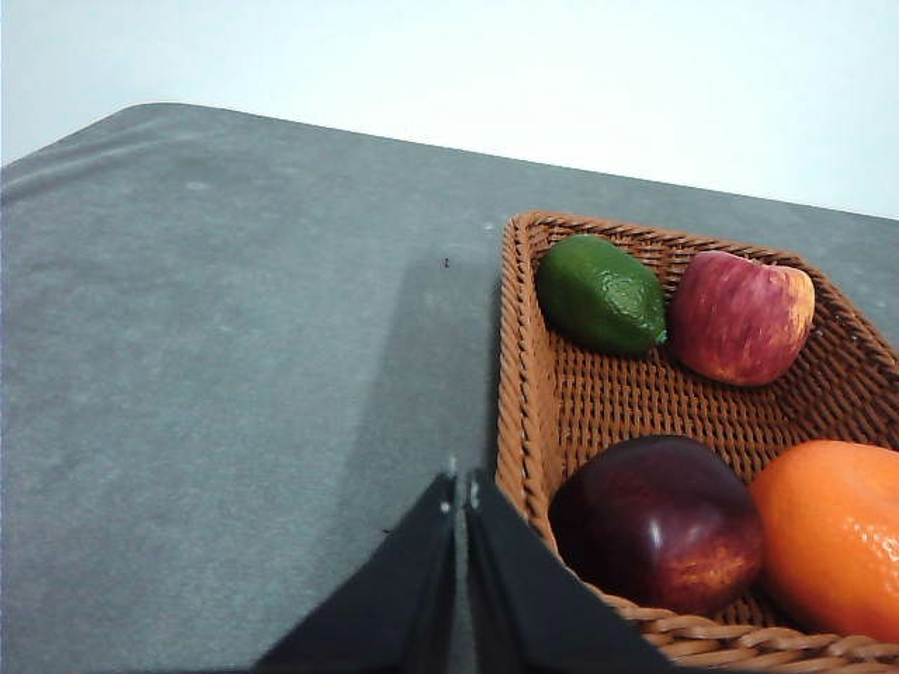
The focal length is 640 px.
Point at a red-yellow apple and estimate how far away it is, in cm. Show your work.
Location: (740, 312)
Edges: (725, 380), (752, 261)
Apparent span = √((752 − 725)² + (380 − 261)²) = 122 px
Actual span ≈ 6.4 cm
Distance = focal length × actual span ÷ apparent span = 640 × 6.4 ÷ 122 = 33.6 cm
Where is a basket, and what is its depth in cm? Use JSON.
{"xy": [572, 400], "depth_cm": 33.5}
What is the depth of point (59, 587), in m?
0.217
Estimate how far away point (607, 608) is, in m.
0.079
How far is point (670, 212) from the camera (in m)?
0.649
